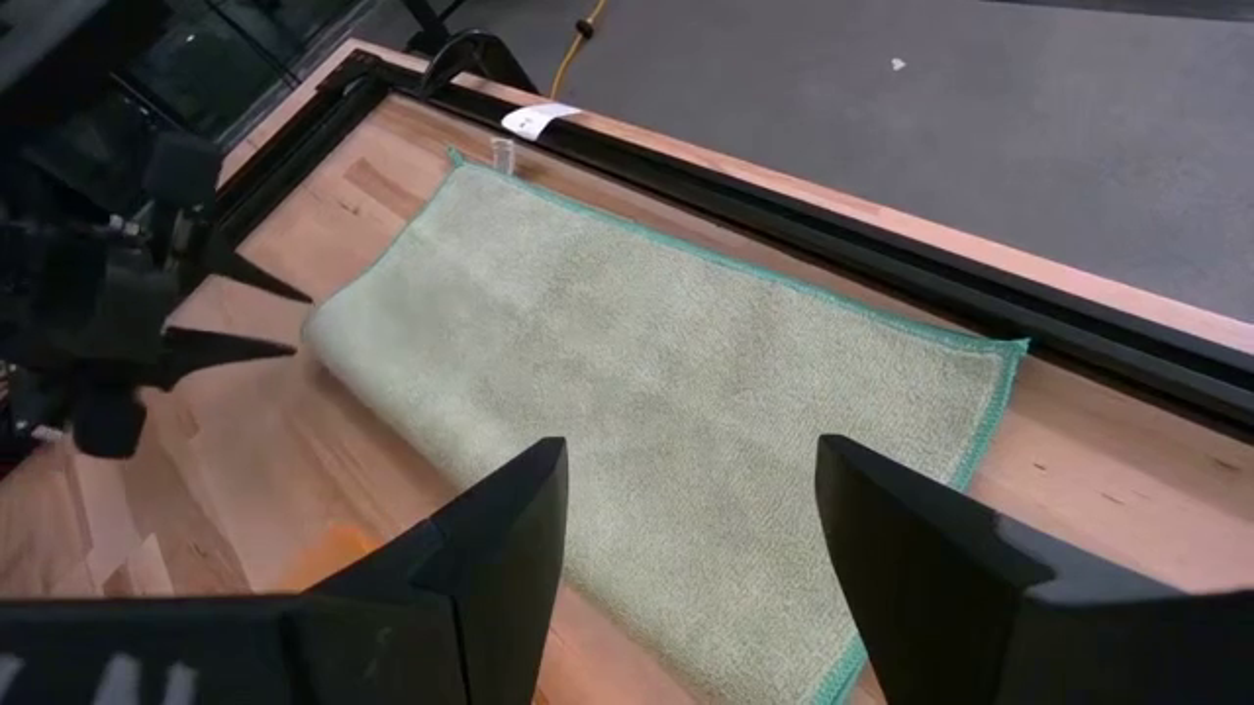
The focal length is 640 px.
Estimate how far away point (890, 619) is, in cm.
8.1
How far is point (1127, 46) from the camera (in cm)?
135.9
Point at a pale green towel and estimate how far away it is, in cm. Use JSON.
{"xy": [537, 322], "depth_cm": 37.8}
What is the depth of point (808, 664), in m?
0.230
